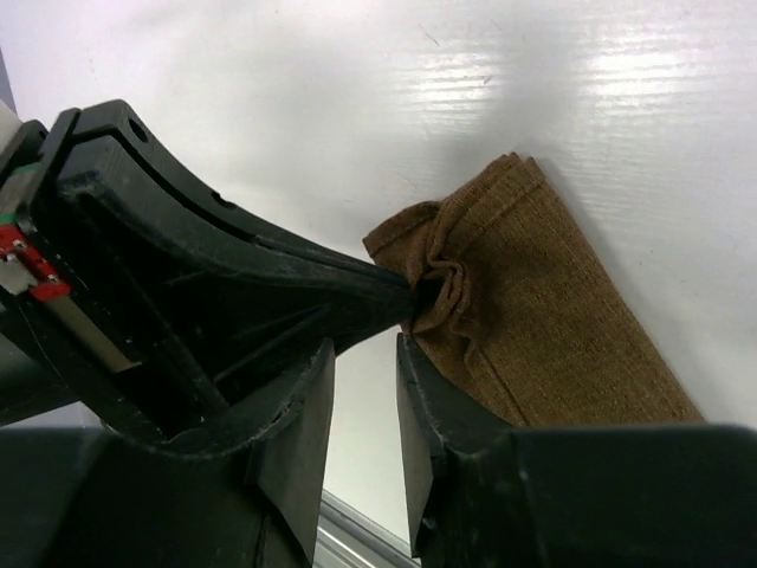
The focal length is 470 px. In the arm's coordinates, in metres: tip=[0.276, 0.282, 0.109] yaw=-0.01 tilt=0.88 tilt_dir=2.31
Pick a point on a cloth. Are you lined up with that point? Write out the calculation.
Cloth: pixel (522, 318)
Where the gripper would land if lowered vertically: (440, 311)
Error right in the image ≈ 0.022 m
Error up in the image ≈ -0.007 m
Image right, in the arm's axes = (cos(yaw), sin(yaw)) = (cos(-0.01), sin(-0.01)) = (1.000, -0.010)
Image up, in the arm's axes = (-sin(yaw), cos(yaw)) = (0.010, 1.000)
Move = error right × image right + error up × image up = 0.022 × (1.000, -0.010) + (-0.007) × (0.010, 1.000) = (0.022, -0.007) m
New position = tip + move = (0.276, 0.282) + (0.022, -0.007) = (0.298, 0.275) m
Length of the move = √(0.022² + (-0.007)²) = 0.023 m
Lined up (within 0.02 m)? 0.023 ≥ 0.02, so no
